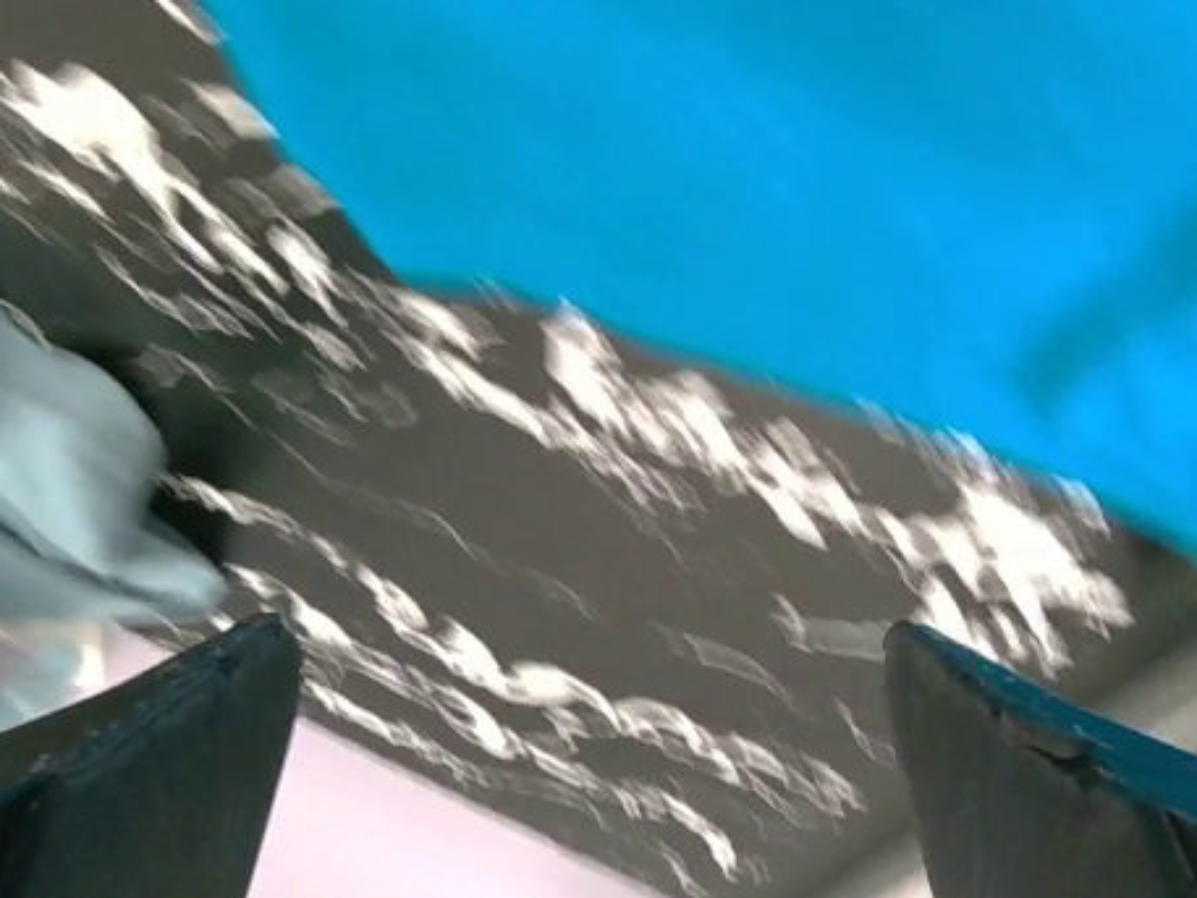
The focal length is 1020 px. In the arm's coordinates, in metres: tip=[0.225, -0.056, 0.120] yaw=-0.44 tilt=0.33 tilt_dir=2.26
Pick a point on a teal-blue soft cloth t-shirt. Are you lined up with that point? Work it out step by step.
Teal-blue soft cloth t-shirt: at (1046, 163)
Spot straight below the gripper: (736, 296)
Gap right in the picture ≈ 0.055 m
Gap up in the picture ≈ 0.037 m
Picture right, in the arm's axes = (cos(yaw), sin(yaw)) = (cos(-0.44), sin(-0.44)) = (0.905, -0.426)
Picture up, in the arm's axes = (-sin(yaw), cos(yaw)) = (0.426, 0.905)
Move = gap right × picture right + gap up × picture up = 0.055 × (0.905, -0.426) + 0.037 × (0.426, 0.905) = (0.066, 0.010) m
New position = tip + move = (0.225, -0.056) + (0.066, 0.010) = (0.291, -0.046) m
Distance to move = √(0.066² + 0.010²) = 0.067 m
Lined up (within 0.02 m)? 0.067 ≥ 0.02, so no
